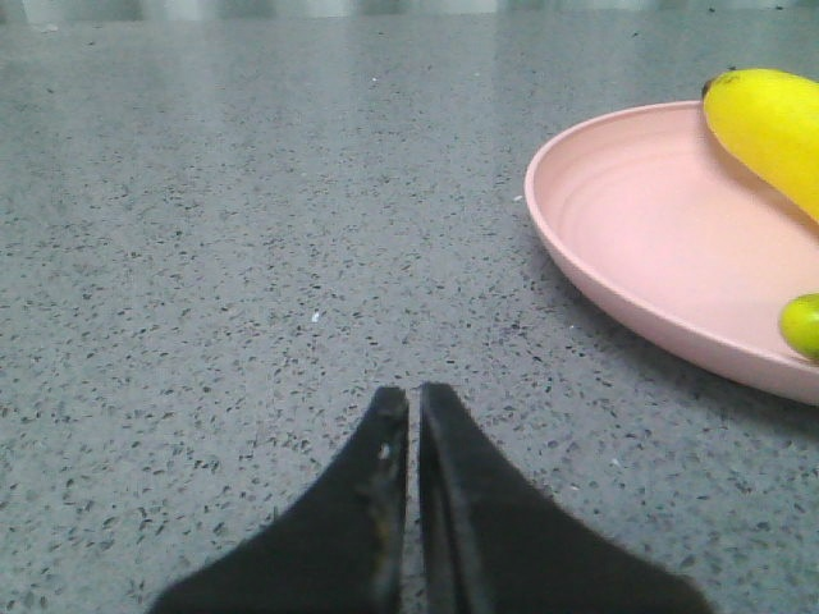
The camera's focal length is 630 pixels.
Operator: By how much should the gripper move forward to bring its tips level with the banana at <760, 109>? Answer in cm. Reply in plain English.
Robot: The approach depth from the fingertips to the banana at <760, 109> is about 16.4 cm.
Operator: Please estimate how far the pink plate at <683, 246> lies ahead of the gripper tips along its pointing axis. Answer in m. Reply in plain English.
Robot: The pink plate at <683, 246> lies ahead of the gripper tips, along the gripper axis, by 0.138 m.
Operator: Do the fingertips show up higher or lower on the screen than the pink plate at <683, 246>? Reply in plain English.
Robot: In the photo, the fingertips appear lower than the pink plate at <683, 246>.
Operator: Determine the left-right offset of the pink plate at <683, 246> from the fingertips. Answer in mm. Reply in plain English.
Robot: The off-center distance of the pink plate at <683, 246> from the gripper centerline is 109 mm to the right.
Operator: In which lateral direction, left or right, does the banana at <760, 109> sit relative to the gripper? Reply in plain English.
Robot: In the photo, the banana at <760, 109> is found to the right of the gripper.
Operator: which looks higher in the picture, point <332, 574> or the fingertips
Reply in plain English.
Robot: The fingertips are higher in the picture.
